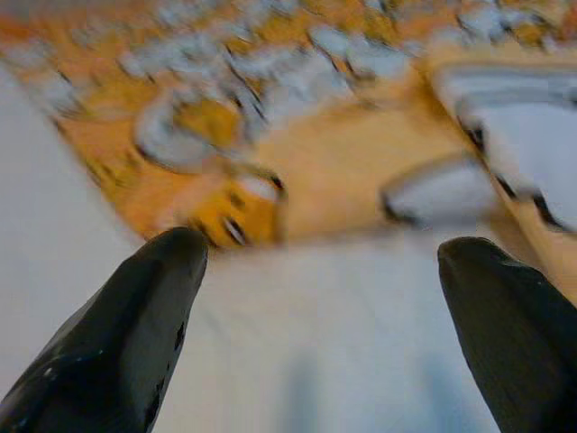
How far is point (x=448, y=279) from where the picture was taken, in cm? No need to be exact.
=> 10 cm
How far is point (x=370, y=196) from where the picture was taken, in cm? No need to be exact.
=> 30 cm
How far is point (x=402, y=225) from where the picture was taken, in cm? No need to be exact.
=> 30 cm
